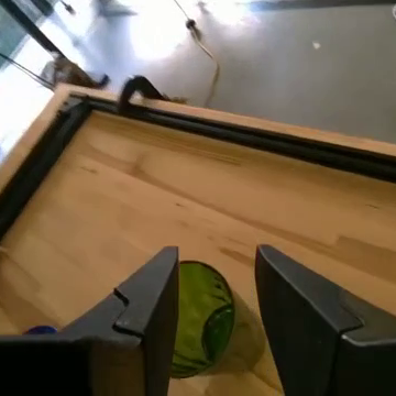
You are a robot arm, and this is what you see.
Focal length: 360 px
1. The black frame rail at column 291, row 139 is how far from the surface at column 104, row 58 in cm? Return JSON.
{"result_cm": 255.4}
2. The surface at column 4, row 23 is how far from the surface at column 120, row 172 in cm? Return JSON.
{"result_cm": 276.2}
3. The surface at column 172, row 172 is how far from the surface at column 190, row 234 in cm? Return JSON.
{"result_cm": 10.9}
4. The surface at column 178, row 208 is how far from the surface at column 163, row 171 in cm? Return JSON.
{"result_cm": 7.6}
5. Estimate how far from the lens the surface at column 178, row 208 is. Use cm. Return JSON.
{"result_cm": 48.0}
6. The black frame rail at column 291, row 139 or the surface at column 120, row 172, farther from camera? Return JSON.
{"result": "surface at column 120, row 172"}
